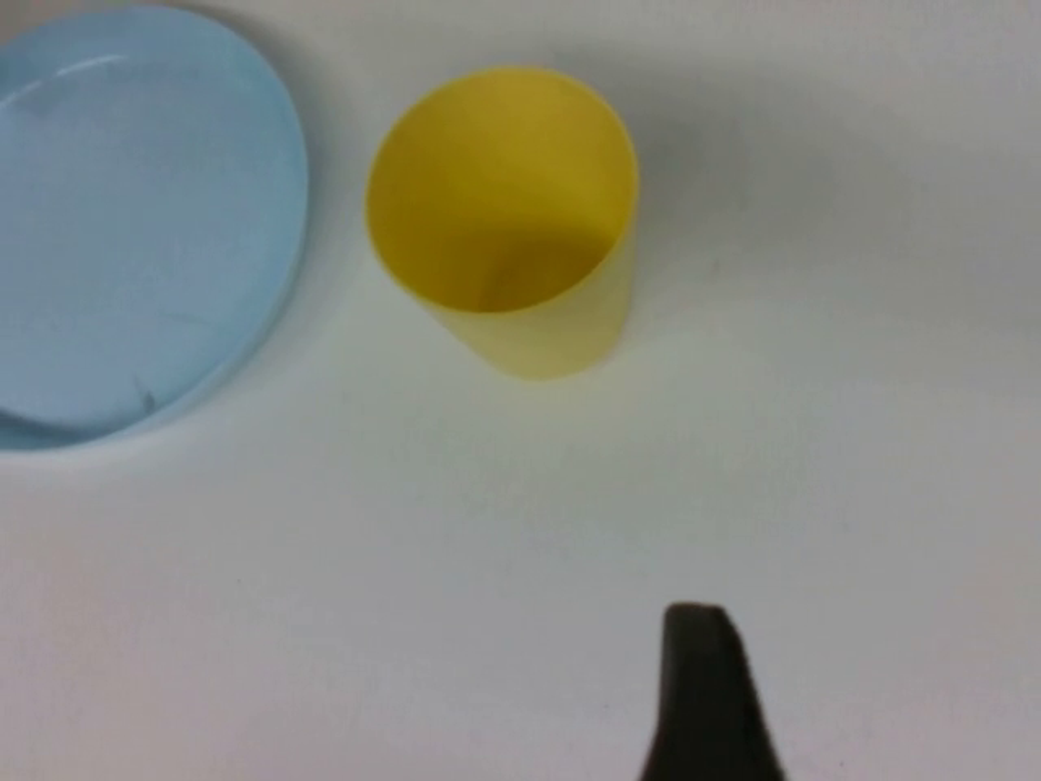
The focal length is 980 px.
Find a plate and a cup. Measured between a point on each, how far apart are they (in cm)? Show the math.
Plate: at (129, 212), depth ≈ 39.5 cm
Cup: at (503, 212), depth ≈ 33.5 cm
Offset in the image plane ≈ 15.0 cm
Depth offset = 39.5 - 33.5 = 6.0 cm
Total distance = √(offset in the image plane² + depth offset²) = √(15.0² + 6.0²) = 16.2 cm
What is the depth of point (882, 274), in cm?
33.4
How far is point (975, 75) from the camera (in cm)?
34.7
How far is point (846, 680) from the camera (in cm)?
30.1
